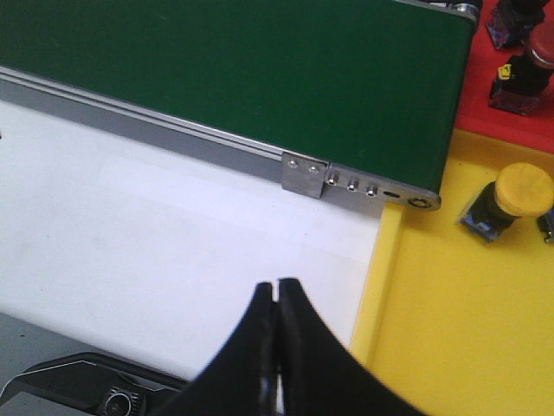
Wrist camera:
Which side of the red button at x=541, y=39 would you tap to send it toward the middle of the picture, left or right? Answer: right
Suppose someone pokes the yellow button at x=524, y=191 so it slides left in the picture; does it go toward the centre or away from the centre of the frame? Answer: toward the centre
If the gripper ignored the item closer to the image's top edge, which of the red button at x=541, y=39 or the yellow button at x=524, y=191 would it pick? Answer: the yellow button
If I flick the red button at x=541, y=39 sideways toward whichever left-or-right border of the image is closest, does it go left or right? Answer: right
